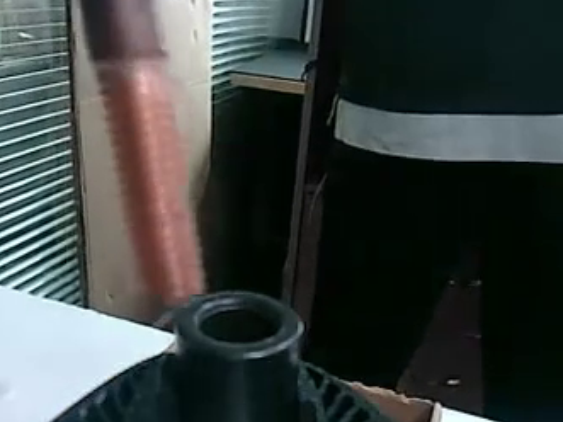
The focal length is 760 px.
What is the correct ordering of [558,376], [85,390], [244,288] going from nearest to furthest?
[85,390] < [558,376] < [244,288]

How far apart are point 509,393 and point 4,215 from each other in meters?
0.733

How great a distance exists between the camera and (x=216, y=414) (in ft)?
0.419

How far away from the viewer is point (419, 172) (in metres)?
0.890

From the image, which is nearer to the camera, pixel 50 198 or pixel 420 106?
pixel 420 106

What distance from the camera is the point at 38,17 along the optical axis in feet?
3.489

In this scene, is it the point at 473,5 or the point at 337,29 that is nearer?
the point at 473,5

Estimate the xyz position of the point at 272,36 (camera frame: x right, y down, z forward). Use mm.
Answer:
(-20, -389, 1752)

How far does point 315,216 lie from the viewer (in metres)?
1.174

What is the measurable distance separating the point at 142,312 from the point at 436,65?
0.739 m

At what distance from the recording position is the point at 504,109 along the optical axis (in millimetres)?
803

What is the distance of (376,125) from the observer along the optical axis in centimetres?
87.9

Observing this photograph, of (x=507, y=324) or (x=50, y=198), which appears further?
(x=50, y=198)

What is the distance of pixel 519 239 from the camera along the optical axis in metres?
0.873

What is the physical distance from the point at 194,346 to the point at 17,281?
1.072 m

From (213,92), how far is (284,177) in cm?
38.9

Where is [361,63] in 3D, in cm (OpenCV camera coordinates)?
(9.0, -16.5, 88.2)

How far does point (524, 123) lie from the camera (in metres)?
0.799

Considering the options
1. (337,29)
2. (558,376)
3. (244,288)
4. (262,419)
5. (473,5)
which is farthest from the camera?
(244,288)

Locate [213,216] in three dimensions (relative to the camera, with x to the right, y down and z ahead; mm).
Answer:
(-139, 12, 1565)

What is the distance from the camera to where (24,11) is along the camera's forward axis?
1048 millimetres

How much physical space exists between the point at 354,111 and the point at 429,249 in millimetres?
191

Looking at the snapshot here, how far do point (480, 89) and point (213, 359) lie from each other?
28.77 inches
